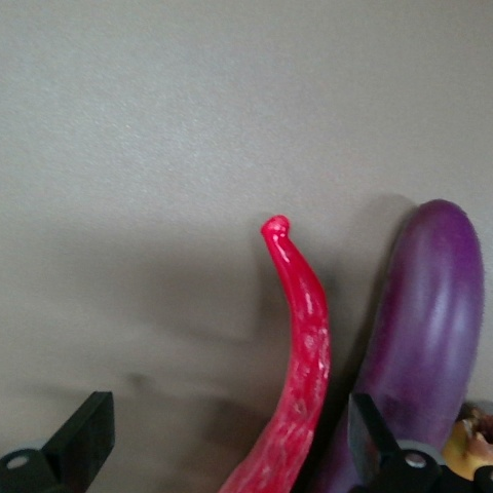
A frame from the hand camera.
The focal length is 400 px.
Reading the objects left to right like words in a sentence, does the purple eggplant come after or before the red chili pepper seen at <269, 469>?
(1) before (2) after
2
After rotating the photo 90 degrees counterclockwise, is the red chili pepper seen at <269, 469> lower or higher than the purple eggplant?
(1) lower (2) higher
1
